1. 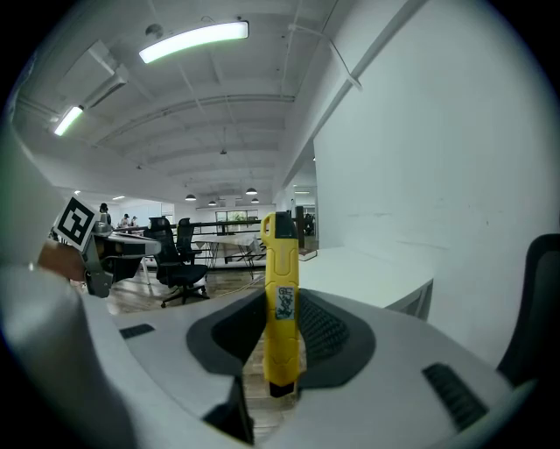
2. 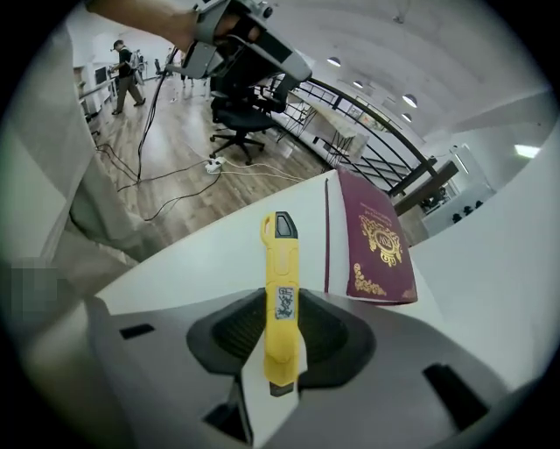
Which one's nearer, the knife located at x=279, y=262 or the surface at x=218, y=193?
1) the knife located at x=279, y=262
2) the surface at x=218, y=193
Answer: 1
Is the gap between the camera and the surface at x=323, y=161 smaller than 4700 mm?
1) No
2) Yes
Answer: 2
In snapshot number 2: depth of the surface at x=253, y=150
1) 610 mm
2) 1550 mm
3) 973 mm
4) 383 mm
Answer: 2
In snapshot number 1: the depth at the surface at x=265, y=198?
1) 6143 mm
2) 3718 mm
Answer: 1
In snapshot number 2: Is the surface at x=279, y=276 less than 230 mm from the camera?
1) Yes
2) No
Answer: 1
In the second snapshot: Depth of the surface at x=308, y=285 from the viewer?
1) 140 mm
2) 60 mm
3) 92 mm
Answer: 1
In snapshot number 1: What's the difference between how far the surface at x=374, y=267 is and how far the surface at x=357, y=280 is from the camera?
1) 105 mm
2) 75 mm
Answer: 1
